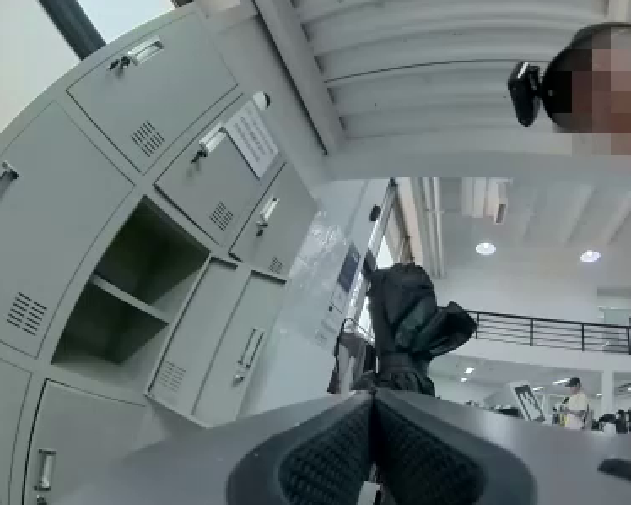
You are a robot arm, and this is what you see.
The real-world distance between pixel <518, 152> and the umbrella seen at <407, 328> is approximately 171 cm.
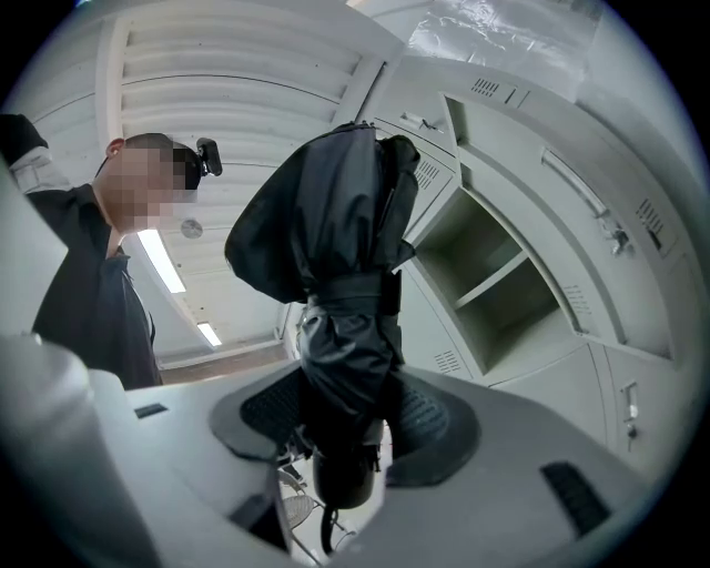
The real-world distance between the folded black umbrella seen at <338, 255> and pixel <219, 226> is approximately 216 cm.
